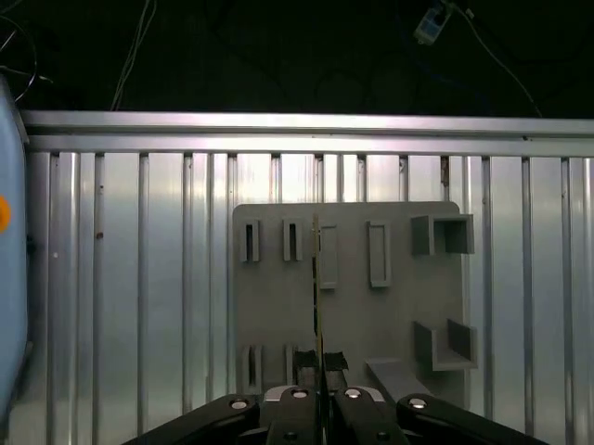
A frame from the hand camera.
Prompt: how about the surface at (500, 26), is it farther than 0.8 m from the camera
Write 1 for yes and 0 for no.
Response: 1

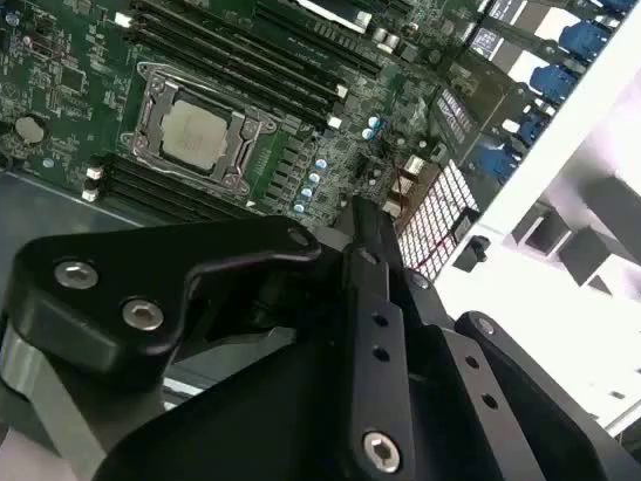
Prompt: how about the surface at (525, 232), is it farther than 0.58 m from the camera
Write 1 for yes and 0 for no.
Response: 0

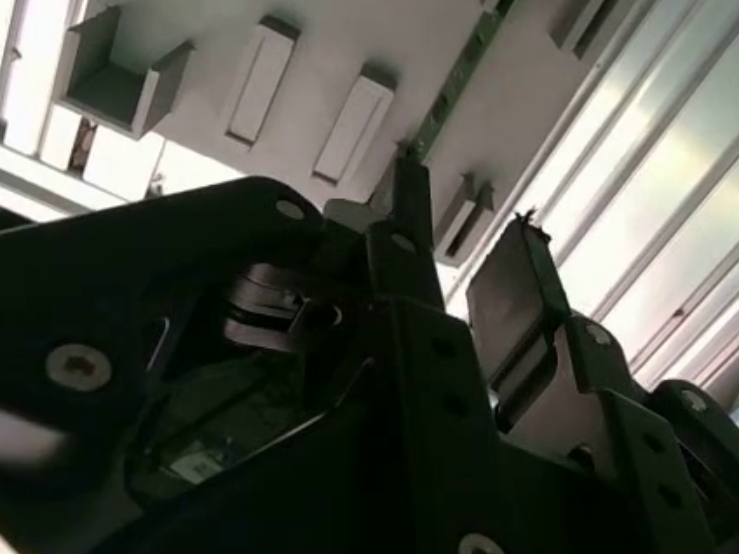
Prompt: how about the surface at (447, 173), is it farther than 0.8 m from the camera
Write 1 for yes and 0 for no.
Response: 0

